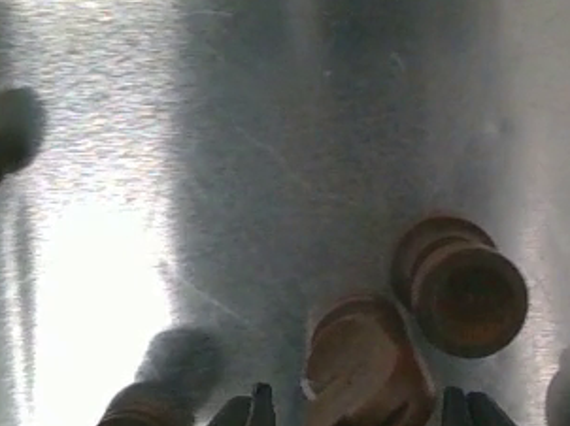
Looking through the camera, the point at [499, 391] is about 4.7 inches away.
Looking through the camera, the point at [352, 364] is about 3.6 inches away.
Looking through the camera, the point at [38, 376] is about 4.9 inches away.
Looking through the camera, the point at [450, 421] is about 3.6 inches away.
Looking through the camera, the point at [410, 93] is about 4.6 inches away.
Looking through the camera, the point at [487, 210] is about 4.6 inches away.
